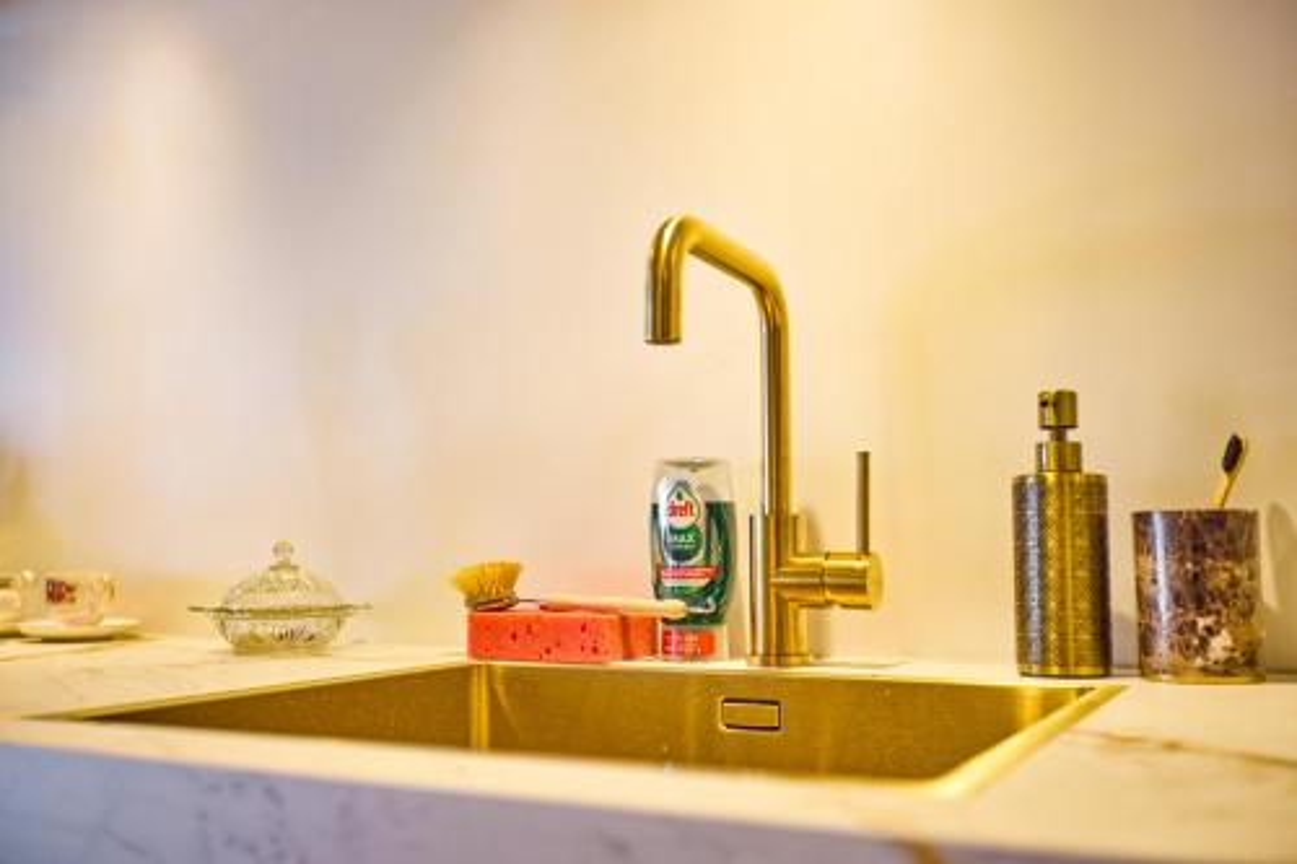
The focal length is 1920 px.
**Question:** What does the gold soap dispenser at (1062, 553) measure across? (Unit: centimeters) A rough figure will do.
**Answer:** around 6 cm

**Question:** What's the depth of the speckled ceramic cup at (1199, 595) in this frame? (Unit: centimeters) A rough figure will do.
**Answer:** around 116 cm

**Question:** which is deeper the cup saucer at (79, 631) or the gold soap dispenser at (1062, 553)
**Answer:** the cup saucer

